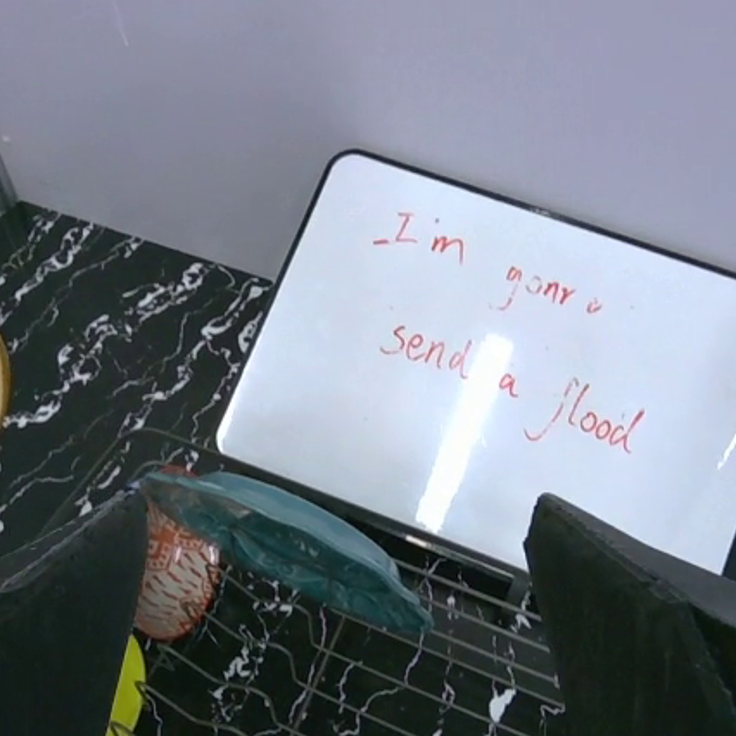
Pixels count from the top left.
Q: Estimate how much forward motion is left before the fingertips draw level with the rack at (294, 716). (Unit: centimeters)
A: 7 centimeters.
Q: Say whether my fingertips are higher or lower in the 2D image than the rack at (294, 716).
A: Higher.
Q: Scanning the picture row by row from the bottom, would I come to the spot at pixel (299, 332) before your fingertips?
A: No.
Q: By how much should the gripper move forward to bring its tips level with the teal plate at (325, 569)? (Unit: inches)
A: 6 inches.
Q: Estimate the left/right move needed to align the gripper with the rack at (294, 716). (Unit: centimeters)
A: 3 centimeters left.
